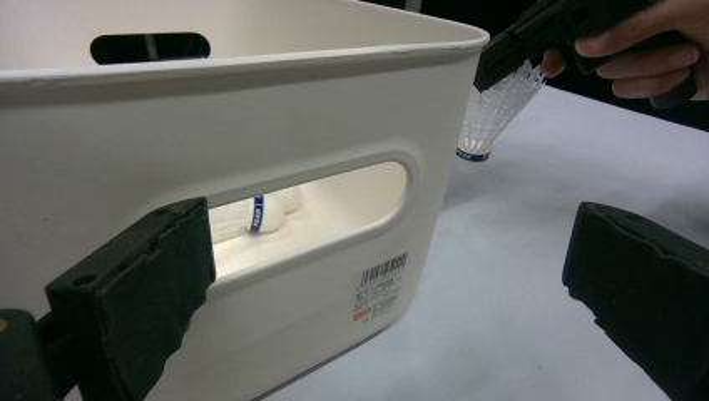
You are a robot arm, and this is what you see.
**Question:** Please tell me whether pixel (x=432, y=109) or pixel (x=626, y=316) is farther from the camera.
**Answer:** I think pixel (x=432, y=109).

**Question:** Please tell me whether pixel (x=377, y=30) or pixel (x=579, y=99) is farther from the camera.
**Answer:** I think pixel (x=579, y=99).

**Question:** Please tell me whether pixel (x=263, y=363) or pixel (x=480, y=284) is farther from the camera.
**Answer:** I think pixel (x=480, y=284).

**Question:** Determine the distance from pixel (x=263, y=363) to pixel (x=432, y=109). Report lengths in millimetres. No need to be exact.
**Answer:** My estimate is 113 millimetres.

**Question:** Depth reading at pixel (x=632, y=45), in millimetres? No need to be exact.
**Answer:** The depth is 225 millimetres.

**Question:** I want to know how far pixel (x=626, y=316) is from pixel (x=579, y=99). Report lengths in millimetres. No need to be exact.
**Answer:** About 640 millimetres apart.

